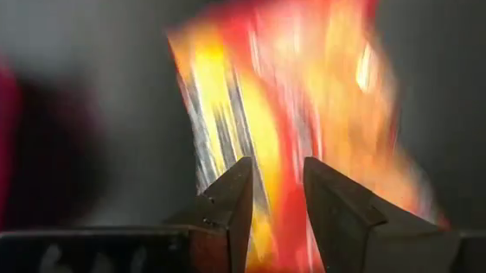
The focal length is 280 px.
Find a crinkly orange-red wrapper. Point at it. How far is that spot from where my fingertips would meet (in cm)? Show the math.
Where the fingertips would meet: at (279, 168), depth ~ 11.0 cm
Crinkly orange-red wrapper: at (272, 49), depth ~ 15.9 cm
Ahead = object depth - fingertip depth = 15.9 - 11.0 = 4.9 cm
Right of the fingertips ~ 0.1 cm
Down from the fingertips ~ -5.9 cm
Distance = sqrt(ahead**2 + right**2 + down**2) = sqrt(4.9**2 + 0.1**2 + (-5.9)**2) = 7.7 cm
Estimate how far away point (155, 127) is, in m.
0.18
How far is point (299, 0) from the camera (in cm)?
15.8
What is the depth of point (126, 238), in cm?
3.5
